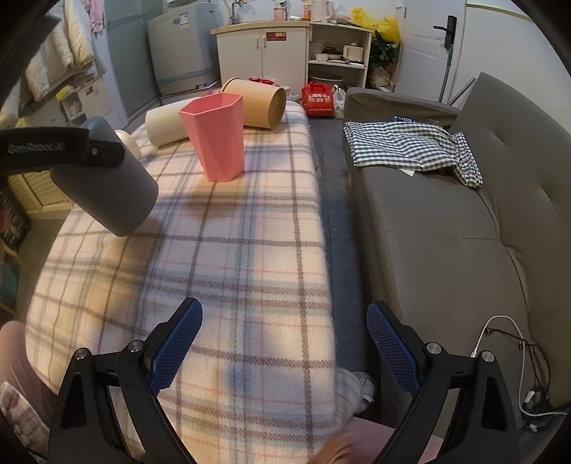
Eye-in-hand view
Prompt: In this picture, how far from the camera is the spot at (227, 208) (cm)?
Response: 22.3

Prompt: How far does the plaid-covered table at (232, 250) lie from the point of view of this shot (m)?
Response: 0.193

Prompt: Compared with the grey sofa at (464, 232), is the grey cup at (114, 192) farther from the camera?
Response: No

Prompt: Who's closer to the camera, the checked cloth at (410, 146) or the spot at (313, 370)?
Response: spot at (313, 370)

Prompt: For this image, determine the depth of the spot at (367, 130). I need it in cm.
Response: 70.8

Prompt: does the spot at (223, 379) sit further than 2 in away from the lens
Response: Yes

